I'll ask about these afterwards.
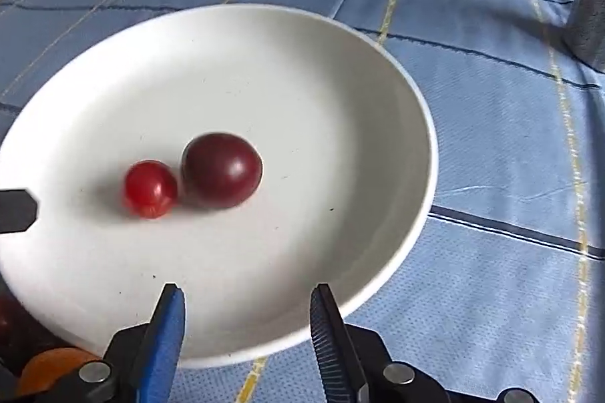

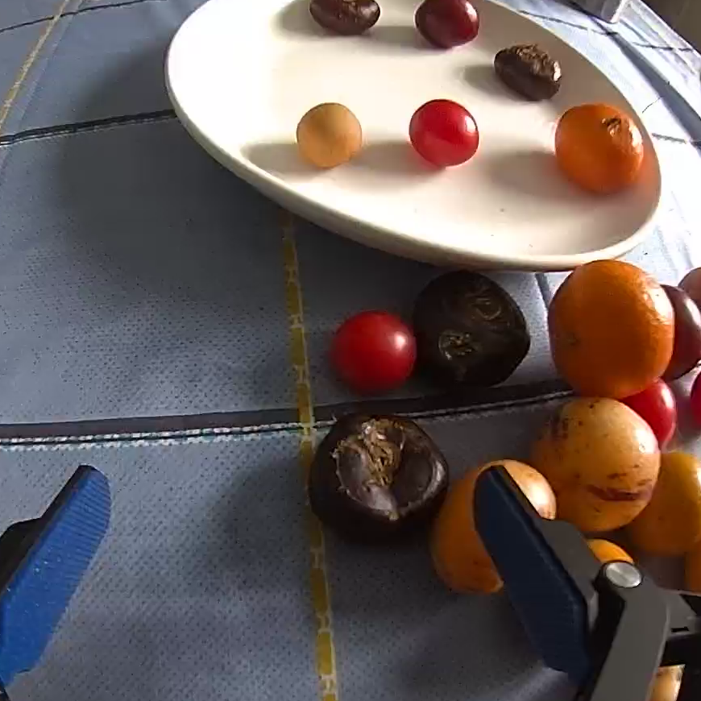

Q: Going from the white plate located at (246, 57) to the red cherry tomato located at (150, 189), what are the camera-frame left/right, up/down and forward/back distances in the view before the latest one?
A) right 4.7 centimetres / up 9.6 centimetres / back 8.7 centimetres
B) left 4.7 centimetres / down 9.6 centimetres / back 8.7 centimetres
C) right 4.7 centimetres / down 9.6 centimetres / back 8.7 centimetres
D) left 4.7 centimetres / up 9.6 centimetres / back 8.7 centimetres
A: B) left 4.7 centimetres / down 9.6 centimetres / back 8.7 centimetres
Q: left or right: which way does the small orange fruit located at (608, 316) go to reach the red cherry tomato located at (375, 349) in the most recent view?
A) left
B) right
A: A) left
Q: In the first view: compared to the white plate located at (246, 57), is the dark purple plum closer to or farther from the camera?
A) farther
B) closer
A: B) closer
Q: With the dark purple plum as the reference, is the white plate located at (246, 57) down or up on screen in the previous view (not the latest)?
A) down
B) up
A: B) up
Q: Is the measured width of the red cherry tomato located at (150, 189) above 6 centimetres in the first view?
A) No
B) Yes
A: A) No
